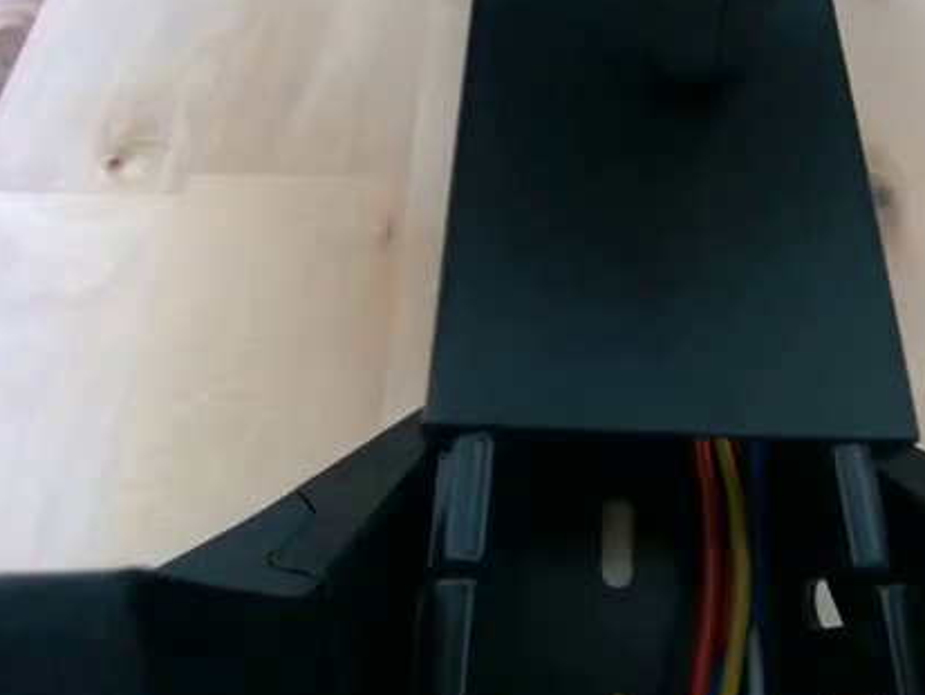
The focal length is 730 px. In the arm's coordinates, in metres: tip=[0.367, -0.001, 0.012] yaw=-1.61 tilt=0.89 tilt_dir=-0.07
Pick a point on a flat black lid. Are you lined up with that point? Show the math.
Flat black lid: pixel (668, 241)
Spot straight below the gripper: (639, 439)
Gap right in the picture ~ 0.001 m
Gap up in the picture ~ 0.010 m
Picture right, in the arm's axes = (cos(yaw), sin(yaw)) = (cos(-1.61), sin(-1.61)) = (-0.039, -0.999)
Picture up, in the arm's axes = (-sin(yaw), cos(yaw)) = (0.999, -0.039)
Move = gap right * picture right + gap up * picture up = 0.001 * (-0.039, -0.999) + 0.010 * (0.999, -0.039) = (0.010, -0.001) m
Target = tip + move = (0.367, -0.001) + (0.010, -0.001) = (0.377, -0.002) m
Length of the move = sqrt(0.010**2 + (-0.001)**2) = 0.010 m
Lined up (within 0.02 m)? 0.010 < 0.02, so yes
